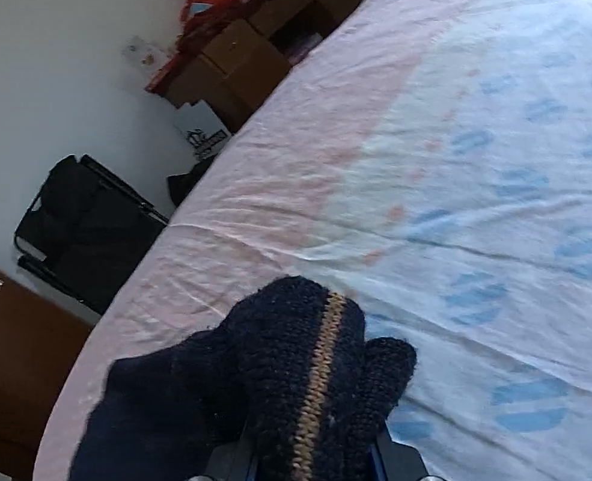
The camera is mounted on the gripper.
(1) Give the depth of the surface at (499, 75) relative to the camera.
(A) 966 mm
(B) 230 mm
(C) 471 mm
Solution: B
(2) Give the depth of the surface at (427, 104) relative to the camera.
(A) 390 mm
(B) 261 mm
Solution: B
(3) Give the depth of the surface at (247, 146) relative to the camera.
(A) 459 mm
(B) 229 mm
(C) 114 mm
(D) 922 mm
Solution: A
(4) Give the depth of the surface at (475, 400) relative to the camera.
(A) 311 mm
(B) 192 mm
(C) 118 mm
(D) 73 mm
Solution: C
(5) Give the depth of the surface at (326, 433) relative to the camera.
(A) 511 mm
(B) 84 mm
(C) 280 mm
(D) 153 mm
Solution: B
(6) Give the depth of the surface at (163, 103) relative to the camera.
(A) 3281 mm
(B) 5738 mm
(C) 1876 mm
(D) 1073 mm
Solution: C
